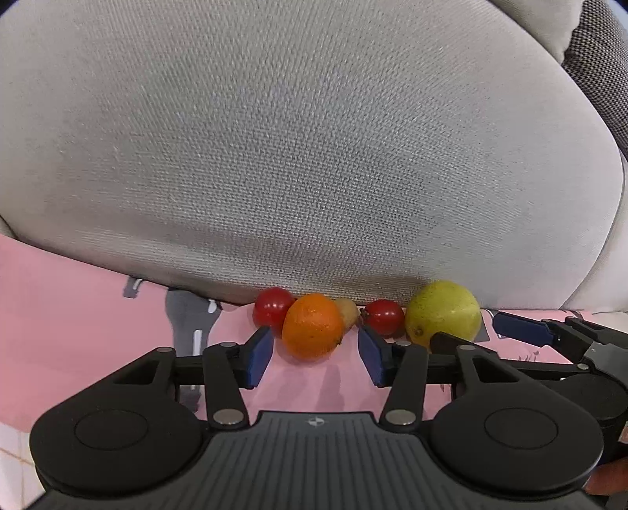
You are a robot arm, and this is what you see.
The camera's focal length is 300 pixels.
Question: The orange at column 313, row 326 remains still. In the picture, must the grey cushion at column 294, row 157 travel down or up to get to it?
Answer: down

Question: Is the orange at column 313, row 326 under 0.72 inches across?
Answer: no

